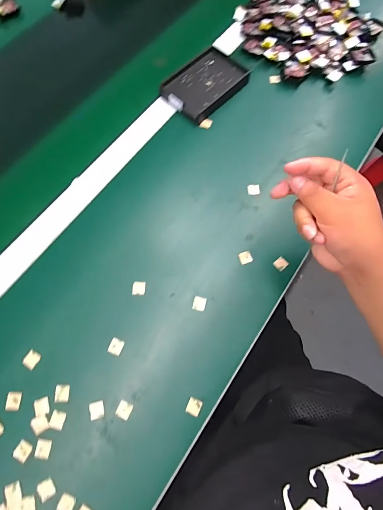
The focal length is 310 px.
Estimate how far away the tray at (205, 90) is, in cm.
52.8
